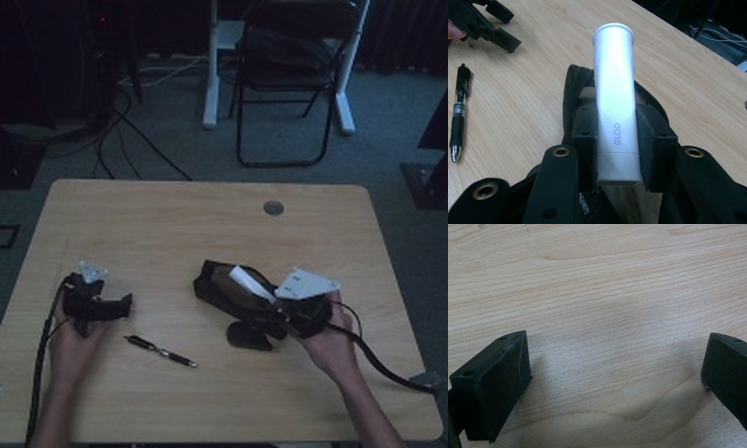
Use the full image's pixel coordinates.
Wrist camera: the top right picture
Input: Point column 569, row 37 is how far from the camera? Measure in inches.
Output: 14.6in.
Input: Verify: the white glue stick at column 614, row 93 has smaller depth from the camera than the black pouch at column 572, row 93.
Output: Yes.
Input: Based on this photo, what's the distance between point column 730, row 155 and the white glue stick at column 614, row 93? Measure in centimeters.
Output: 23.6cm.
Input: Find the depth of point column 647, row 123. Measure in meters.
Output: 0.085m.
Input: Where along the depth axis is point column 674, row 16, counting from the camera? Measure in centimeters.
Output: 145.0cm.
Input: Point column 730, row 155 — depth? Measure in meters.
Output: 0.265m.
